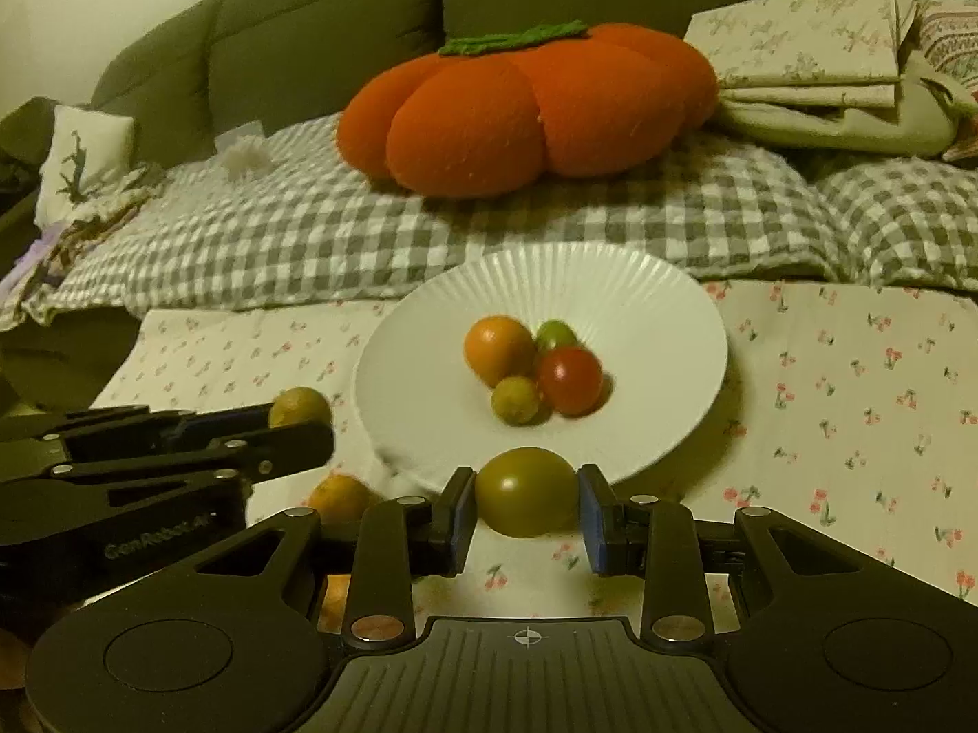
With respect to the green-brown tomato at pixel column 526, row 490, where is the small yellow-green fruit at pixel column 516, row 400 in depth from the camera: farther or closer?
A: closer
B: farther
B
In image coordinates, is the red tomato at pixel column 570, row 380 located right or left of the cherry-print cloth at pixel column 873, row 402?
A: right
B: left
B
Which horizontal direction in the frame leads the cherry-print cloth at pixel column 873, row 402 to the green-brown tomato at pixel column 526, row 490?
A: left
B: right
A
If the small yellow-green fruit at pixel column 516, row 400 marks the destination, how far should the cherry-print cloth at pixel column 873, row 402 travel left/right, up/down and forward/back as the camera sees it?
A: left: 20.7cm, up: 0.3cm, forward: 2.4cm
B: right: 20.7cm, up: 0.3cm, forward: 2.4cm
A
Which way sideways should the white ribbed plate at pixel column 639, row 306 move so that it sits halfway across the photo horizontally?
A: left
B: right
A
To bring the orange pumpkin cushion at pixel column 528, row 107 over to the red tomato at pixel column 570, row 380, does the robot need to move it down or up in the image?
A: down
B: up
A
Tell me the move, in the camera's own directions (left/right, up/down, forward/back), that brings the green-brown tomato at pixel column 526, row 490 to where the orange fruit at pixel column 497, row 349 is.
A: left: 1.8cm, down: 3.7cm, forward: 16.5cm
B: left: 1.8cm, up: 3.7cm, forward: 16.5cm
B
